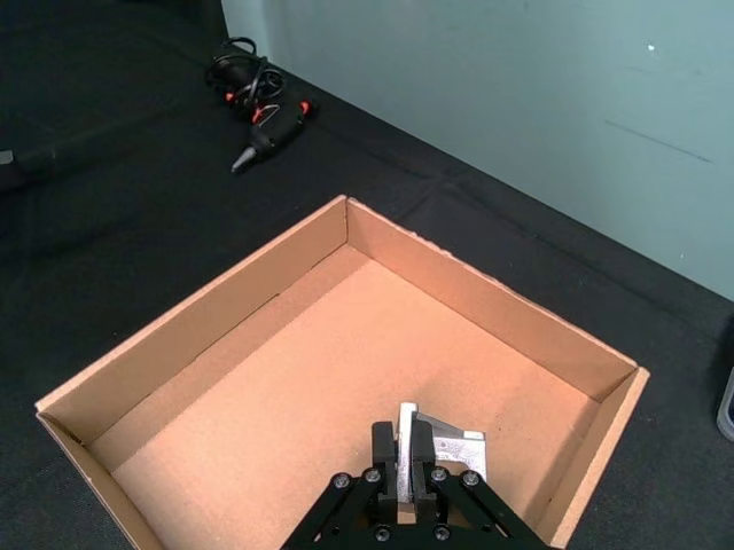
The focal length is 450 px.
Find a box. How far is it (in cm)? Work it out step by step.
Position in the image: (210, 429)
Opposite edges: (77, 375), (644, 370)
Span in pixels = sqrt((644 - 77)^2 + (375 - 370)^2) = 567 px
Actual span: about 26.6 cm
Distance = focal length * actual span / span in pixels = 450 * 26.6 / 567 = 21.1 cm
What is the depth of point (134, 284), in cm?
29.5
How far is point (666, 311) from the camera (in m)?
0.29
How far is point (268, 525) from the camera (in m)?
0.20
